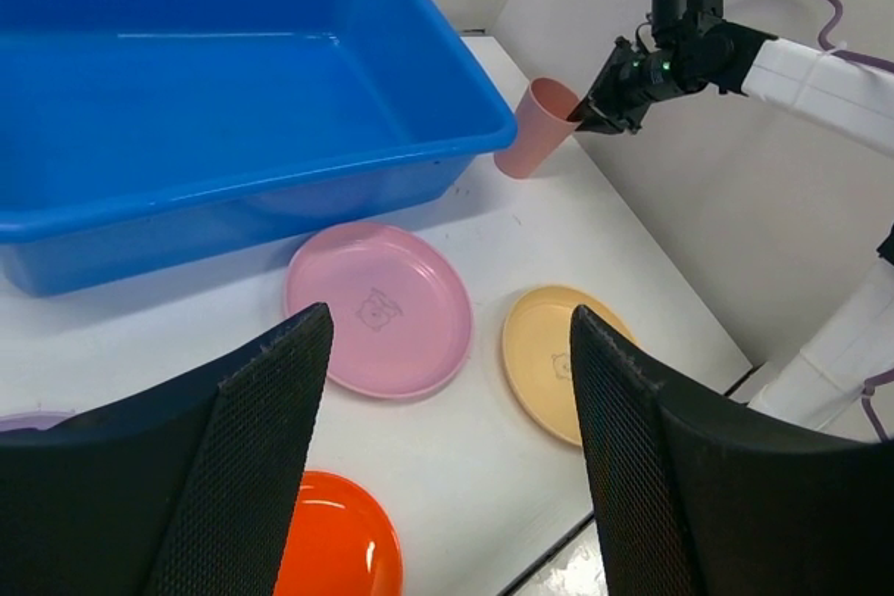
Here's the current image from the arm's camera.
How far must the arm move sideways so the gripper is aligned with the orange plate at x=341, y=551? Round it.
9cm to the left
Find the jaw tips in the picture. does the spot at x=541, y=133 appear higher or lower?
higher
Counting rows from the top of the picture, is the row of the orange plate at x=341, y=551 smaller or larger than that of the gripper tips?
larger
